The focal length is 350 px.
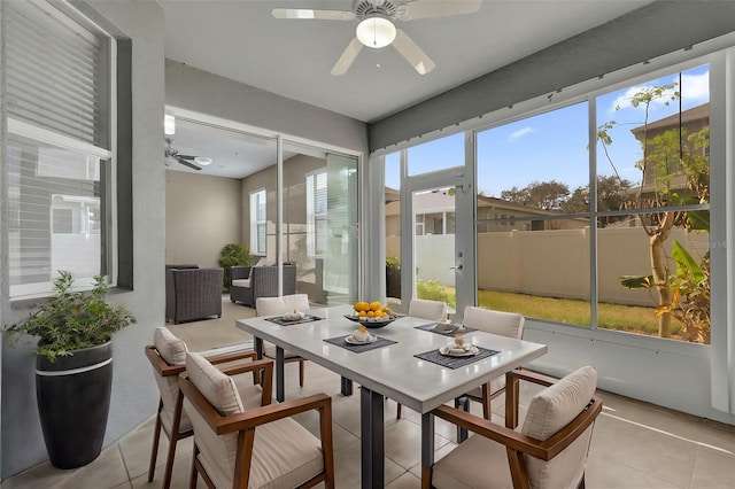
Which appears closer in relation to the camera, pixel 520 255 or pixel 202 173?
pixel 520 255

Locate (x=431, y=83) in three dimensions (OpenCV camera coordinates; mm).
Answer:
(714, -1808, 3875)

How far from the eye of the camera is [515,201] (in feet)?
12.0

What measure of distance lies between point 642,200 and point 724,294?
0.88 meters

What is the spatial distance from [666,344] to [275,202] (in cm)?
410

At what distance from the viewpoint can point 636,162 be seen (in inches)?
114

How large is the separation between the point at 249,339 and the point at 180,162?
334 cm

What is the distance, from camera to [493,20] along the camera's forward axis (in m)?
2.77

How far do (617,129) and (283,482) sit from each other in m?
3.53

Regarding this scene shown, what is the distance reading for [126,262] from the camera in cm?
246

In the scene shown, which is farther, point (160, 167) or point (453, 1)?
point (160, 167)

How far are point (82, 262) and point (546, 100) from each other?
3.97 metres

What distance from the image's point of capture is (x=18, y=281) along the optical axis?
196 centimetres

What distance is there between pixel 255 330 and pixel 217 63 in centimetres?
276

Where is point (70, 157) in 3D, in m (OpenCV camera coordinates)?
(-1.92, -0.56, 2.24)

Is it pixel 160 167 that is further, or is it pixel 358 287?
pixel 358 287

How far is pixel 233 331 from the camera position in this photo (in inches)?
188

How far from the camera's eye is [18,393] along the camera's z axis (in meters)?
1.86

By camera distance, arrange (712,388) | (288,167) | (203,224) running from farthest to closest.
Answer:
(203,224)
(288,167)
(712,388)

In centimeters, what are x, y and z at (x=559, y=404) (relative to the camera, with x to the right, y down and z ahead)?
(57, 47, 103)

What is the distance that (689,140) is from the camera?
2604 mm

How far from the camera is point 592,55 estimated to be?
291 cm

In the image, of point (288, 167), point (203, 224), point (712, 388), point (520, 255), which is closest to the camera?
point (712, 388)
